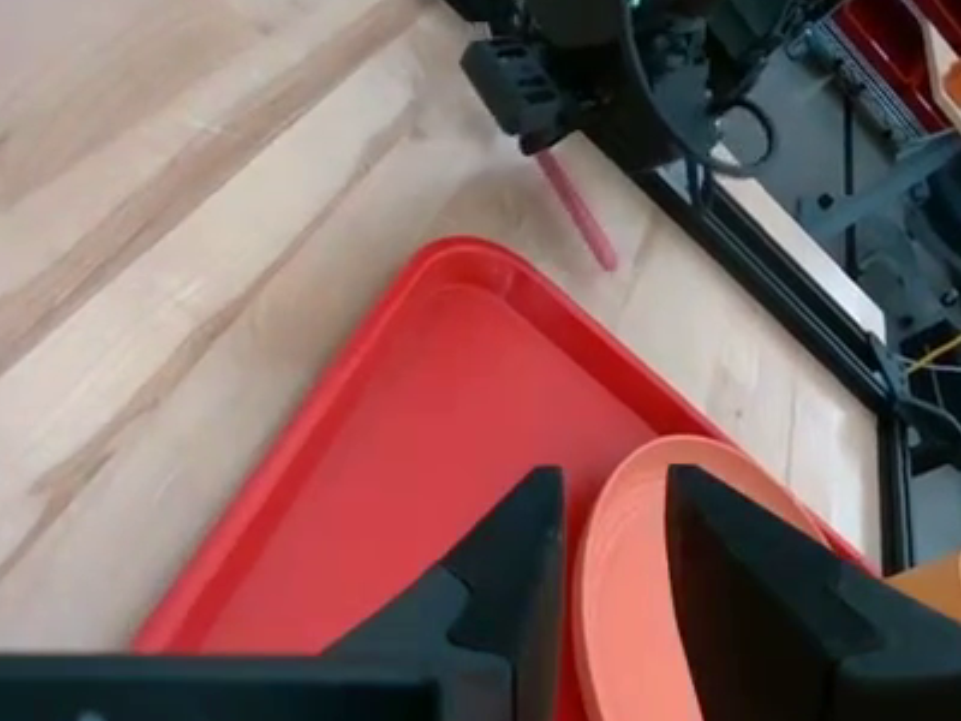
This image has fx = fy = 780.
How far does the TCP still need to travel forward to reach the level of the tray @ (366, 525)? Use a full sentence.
Ignoring sideways offset, the tray @ (366, 525) is ahead of the fingertips along the gripper's pointing direction by 19.5 centimetres.
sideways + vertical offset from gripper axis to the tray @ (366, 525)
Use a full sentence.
The alignment correction needed for the tray @ (366, 525) in gripper coordinates is 8.6 centimetres left and 12.9 centimetres down.
